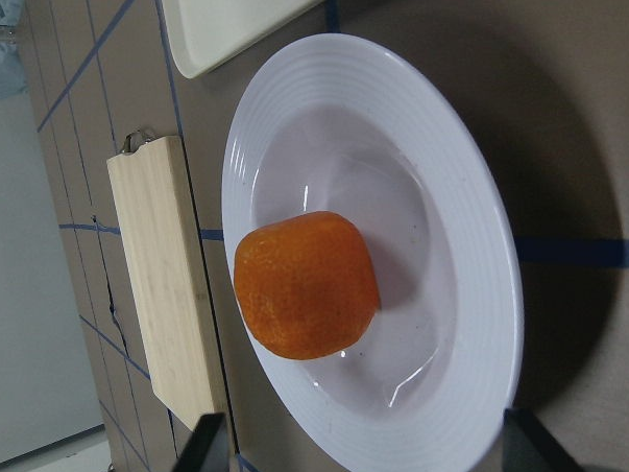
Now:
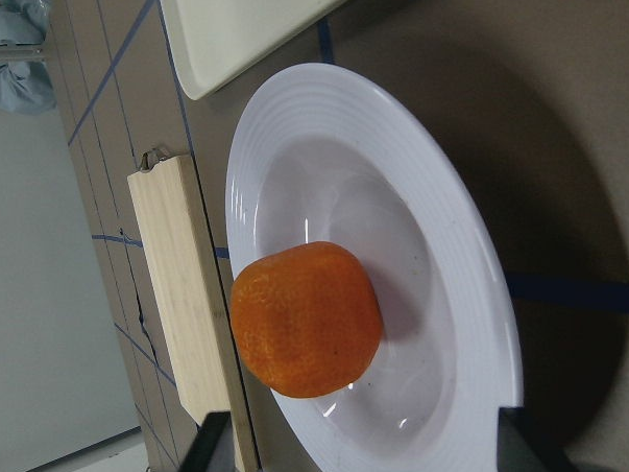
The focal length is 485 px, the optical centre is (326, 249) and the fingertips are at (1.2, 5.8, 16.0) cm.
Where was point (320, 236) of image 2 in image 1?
[320, 207]
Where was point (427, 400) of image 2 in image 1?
[421, 363]
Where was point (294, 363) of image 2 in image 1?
[298, 323]
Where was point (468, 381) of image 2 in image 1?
[469, 332]
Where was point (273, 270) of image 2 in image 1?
[280, 233]
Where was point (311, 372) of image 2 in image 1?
[313, 332]
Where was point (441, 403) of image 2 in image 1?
[435, 363]
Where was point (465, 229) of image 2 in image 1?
[476, 186]
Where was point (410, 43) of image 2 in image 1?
[419, 19]
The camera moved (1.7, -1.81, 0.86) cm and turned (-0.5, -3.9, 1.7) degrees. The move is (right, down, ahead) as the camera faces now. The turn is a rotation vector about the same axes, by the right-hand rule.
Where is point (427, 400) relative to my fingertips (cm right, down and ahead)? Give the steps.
Same point in image 1: (421, 363)
Lens distortion: small
Without the rotation = (421, 363) rotated by (0.5, 3.9, -1.7) degrees = (459, 357)
Disparity in y = 357 - 400 = -43 px
Pixels from centre = 357 - 249 = 108 px
Depth = (focal length · move down - pixels from centre · move ahead) / disparity = (485 · (-1.81) - 108 · 0.86) / (-43) = (-877.85 - 92.88) / (-43) = -970.73 / (-43) = 22.6 cm
Right of the camera = (x - centre x) · depth / focal length = (427 - 326) · 22.6 / 485 = 4.7 cm
Down from the camera = (y - centre y) · depth / focal length = (400 - 249) · 22.6 / 485 = 7.0 cm
Offset = (right, down, depth) - fingertips = (4.7, 7.0, 22.6) - (1.2, 5.8, 16.0) = (3.5, 1.2, 6.6) cm
Would the fingertips close on that exact spot? no
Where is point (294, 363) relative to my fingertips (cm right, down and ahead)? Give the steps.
Same point in image 1: (298, 323)
Lens distortion: small
Without the rotation = (298, 323) rotated by (0.5, 3.9, -1.7) degrees = (333, 319)
Disparity in y = 319 - 363 = -44 px
Pixels from centre = 319 - 249 = 70 px
Depth = (focal length · move down - pixels from centre · move ahead) / disparity = (485 · (-1.81) - 70 · 0.86) / (-44) = (-877.85 - 60.2) / (-44) = -938.05 / (-44) = 21.3 cm
Right of the camera = (x - centre x) · depth / focal length = (294 - 326) · 21.3 / 485 = -1.4 cm
Down from the camera = (y - centre y) · depth / focal length = (363 - 249) · 21.3 / 485 = 5.0 cm
Offset = (right, down, depth) - fingertips = (-1.4, 5.0, 21.3) - (1.2, 5.8, 16.0) = (-2.6, -0.8, 5.3) cm
Would the fingertips close on that exact spot? no
